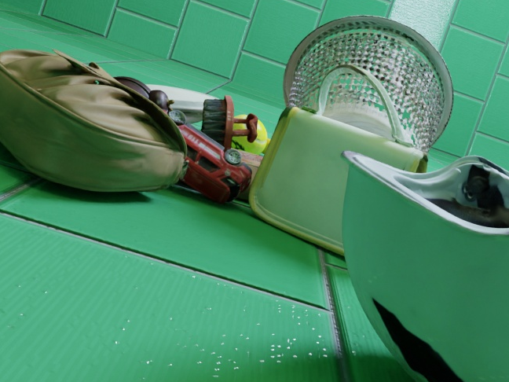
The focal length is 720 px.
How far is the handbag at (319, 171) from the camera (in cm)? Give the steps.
Endpoints: (384, 86), (256, 216)
Real span: about 18.2 cm
Span in the image = sqrt((384 - 256)^2 + (216 - 86)^2) = 182 px
Distance = focal length * real span / span in the image = 720 * 18.2 / 182 = 72.0 cm
